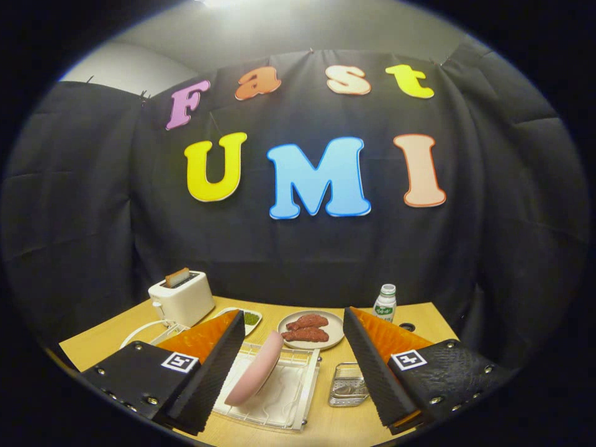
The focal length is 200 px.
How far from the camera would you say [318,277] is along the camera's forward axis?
69.6cm

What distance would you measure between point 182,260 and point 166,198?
1.103 feet

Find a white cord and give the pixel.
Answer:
[139, 329]

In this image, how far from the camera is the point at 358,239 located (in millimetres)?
662

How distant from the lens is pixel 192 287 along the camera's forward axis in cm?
55.9

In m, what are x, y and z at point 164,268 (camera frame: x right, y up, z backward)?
(-0.664, -0.250, -0.835)

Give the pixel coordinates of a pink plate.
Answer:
(256, 377)

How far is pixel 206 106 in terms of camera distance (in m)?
0.758

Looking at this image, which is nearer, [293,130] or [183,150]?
[293,130]

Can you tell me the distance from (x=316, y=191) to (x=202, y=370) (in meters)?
0.668

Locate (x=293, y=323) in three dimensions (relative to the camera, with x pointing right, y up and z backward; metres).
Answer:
(-0.012, -0.344, -0.546)

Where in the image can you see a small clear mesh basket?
[347, 385]

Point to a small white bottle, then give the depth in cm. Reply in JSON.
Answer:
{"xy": [385, 303], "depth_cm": 40.2}

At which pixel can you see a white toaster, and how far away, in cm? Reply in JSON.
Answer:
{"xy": [182, 299], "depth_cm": 50.3}

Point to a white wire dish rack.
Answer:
(298, 397)

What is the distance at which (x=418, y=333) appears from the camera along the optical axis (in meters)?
0.416

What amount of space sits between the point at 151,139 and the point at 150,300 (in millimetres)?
945

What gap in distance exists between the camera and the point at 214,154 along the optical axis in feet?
2.496

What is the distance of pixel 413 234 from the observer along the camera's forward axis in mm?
619

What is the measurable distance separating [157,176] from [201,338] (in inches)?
40.17

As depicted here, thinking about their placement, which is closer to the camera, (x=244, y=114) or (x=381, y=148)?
(x=381, y=148)

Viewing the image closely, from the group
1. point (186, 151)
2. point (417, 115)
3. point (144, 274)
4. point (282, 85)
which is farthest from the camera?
point (144, 274)

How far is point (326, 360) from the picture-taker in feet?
1.230
